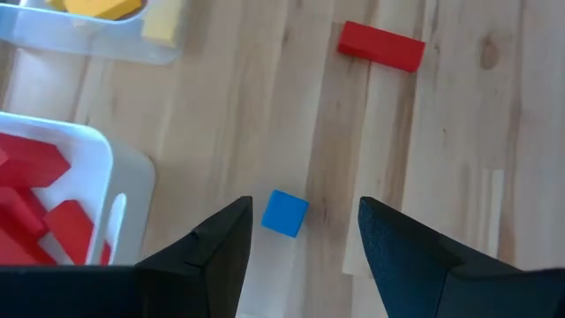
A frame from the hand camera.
(1) Wedging a spacer between the small blue cube near (283,216) and the red bar block near (69,223), should it be placed just left or right of the red bar block near (69,223) in the image?
Solution: Right.
(2) A vertical partition drawn in the image halfway between the red bar block near (69,223) and the small blue cube near (283,216) splits the picture in two. Which part holds the red bar block near (69,223): left or right?
Solution: Left.
